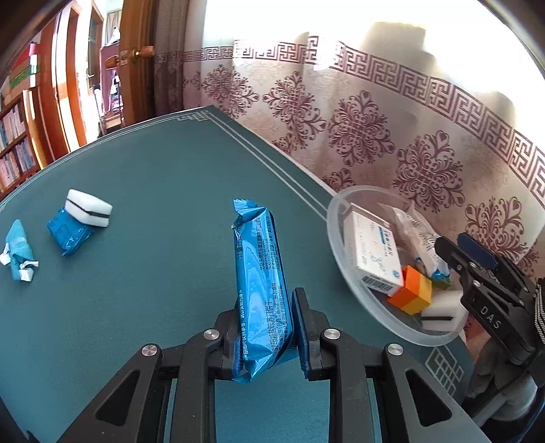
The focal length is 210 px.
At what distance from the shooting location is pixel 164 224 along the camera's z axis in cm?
21.4

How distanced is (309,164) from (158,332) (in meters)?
0.317

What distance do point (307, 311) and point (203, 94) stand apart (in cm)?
74.9

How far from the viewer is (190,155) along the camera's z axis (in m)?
0.307

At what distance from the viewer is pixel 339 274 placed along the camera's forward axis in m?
0.206

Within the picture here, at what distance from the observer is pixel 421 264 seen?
0.607ft

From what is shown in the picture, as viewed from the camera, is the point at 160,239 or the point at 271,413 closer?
the point at 271,413

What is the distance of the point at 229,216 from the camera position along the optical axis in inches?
9.25

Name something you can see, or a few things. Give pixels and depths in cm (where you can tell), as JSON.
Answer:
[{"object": "crinkled plastic bag", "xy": [414, 235], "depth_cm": 20.3}, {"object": "green bench", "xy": [153, 177], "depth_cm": 26.3}, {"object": "small teal wrapper", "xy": [19, 250]}, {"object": "blue foil packet", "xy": [261, 283], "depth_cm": 9.3}, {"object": "white sponge", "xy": [439, 312], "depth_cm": 15.6}, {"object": "clear round bowl", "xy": [379, 313]}]

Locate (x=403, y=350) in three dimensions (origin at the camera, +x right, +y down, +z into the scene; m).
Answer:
(0.050, 0.043, 0.062)

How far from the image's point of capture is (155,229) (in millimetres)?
208

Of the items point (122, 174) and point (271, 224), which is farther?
point (122, 174)

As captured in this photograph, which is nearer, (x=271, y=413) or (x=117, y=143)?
(x=271, y=413)

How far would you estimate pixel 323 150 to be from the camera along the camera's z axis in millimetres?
326

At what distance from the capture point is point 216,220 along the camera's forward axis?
22.9 centimetres

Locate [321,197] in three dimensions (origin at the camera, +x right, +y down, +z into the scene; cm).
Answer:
(6.6, -5.9, 28.2)

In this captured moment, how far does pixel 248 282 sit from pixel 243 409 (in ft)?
0.365

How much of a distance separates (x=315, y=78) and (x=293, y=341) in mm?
309
